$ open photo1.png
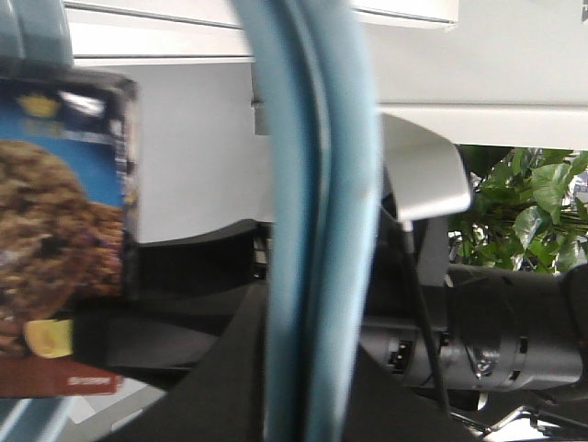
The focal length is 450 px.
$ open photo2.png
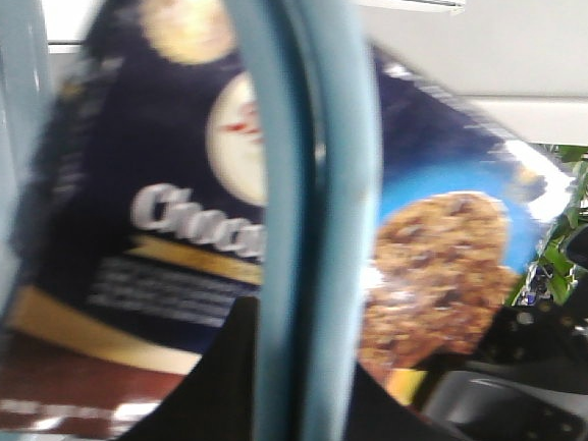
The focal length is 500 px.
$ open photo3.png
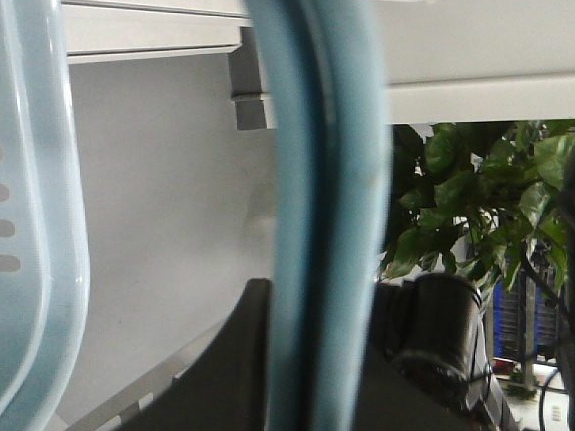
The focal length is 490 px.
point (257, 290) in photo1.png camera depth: 11.1 centimeters
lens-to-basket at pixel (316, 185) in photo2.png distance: 7.8 centimeters
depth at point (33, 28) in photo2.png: 18.3 centimeters
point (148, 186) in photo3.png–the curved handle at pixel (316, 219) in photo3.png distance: 115.5 centimeters
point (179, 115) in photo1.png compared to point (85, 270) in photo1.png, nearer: Point (85, 270) in photo1.png
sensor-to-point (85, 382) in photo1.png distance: 16.4 centimeters
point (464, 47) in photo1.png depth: 104.7 centimeters
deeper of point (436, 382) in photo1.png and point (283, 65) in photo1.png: Point (436, 382) in photo1.png
